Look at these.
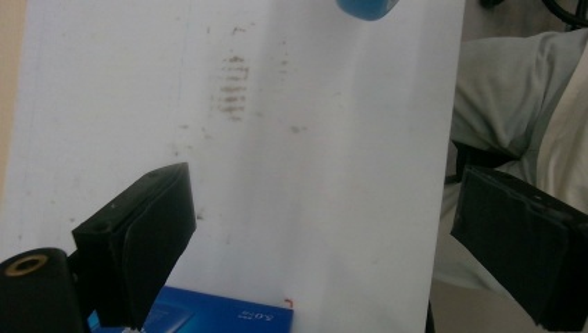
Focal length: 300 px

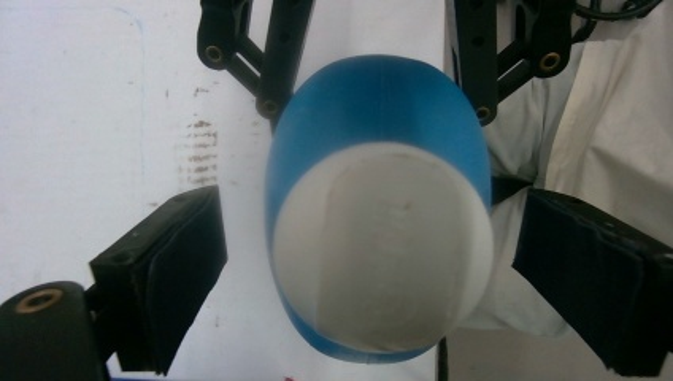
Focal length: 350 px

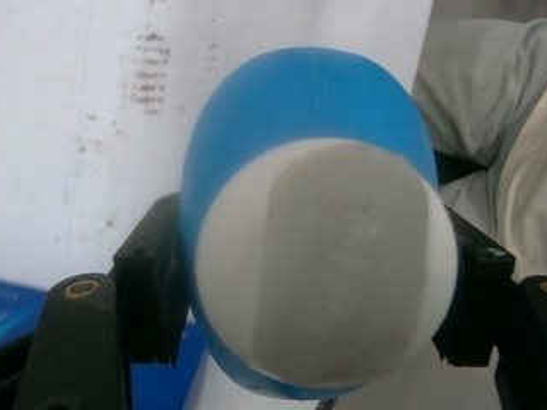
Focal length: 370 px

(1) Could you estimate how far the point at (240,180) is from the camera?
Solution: The point at (240,180) sits about 2.5 inches away.
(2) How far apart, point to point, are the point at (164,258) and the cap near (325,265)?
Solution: Straight line: 1.4 inches.
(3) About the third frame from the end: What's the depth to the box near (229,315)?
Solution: About 11.6 inches.
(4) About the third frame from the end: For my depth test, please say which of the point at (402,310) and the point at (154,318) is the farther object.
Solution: I think the point at (402,310).
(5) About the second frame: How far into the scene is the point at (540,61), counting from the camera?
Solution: It's about 3.3 inches away.
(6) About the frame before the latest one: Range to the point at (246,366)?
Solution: The camera is 13.7 inches from the point at (246,366).
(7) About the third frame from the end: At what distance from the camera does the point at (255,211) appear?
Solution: Close to 13.0 inches.
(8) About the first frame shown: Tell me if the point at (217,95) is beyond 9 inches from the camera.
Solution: Yes
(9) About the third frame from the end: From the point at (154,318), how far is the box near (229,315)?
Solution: That's roughly 2.7 inches.
